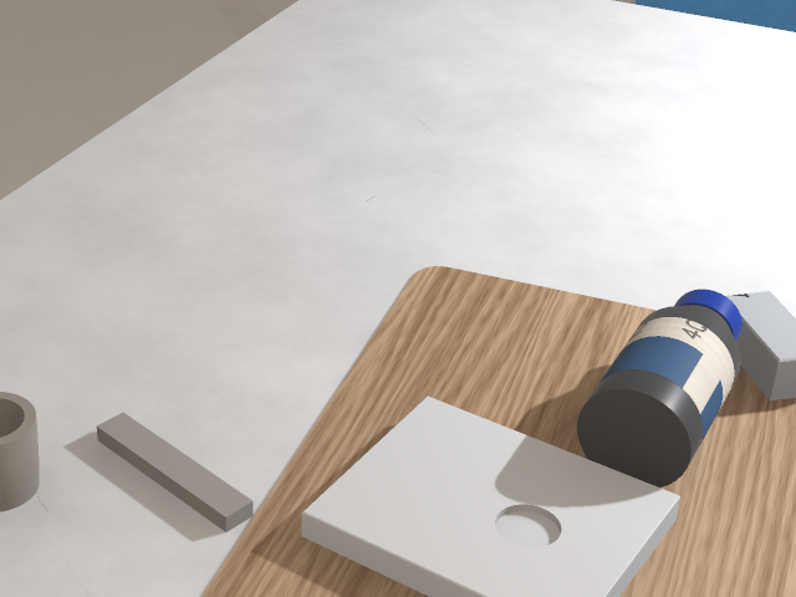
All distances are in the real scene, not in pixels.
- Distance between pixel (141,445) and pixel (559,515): 16.5 cm
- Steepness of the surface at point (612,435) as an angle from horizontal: 90°
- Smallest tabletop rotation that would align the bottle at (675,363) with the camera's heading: 25°
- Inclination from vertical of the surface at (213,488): 90°
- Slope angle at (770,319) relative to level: 0°
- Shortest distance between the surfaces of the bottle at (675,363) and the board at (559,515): 0.6 cm
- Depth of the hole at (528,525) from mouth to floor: 0.3 cm
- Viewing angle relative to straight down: 58°
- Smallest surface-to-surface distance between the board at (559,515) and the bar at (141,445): 2.2 cm
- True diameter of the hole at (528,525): 2.4 cm
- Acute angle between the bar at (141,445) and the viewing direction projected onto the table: 50°
